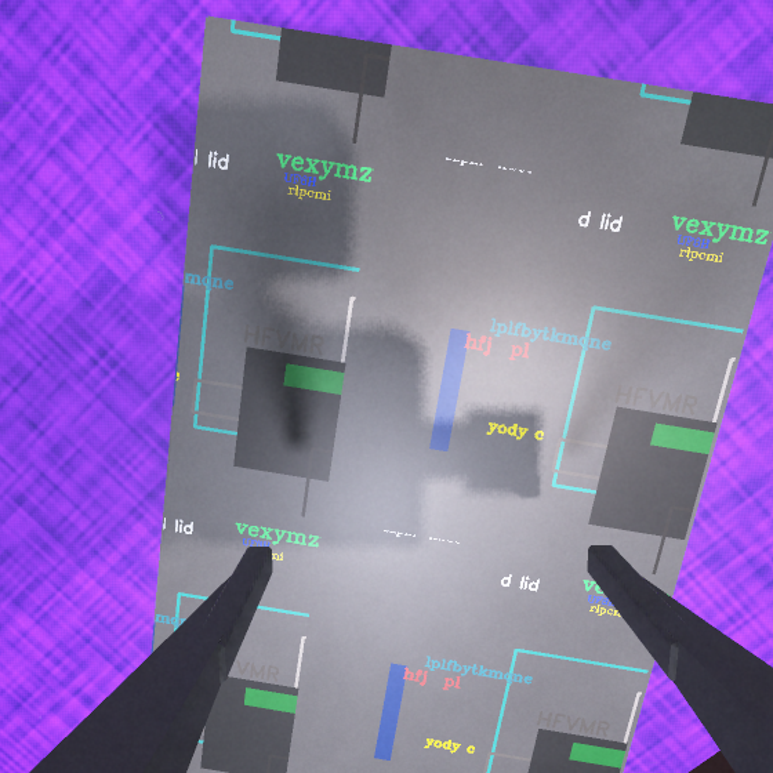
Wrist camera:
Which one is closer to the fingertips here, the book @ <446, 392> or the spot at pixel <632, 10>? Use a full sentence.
Measured against the book @ <446, 392> and the spot at pixel <632, 10>, the gripper tips sit closer to the book @ <446, 392>.
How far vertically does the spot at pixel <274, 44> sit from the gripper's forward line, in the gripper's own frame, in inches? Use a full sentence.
In the wrist camera image, the vertical offset of the spot at pixel <274, 44> from the gripper's pointing line is 5.2 inches up.
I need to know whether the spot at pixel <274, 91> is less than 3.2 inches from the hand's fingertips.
No.
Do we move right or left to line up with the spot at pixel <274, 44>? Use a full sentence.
Aligning the TCP with the spot at pixel <274, 44> requires a shift to the left.
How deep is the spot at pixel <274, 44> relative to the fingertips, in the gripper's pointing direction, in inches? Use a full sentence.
Projected onto the approach axis, the distance from the fingertips to the spot at pixel <274, 44> comes to 1.6 inches.
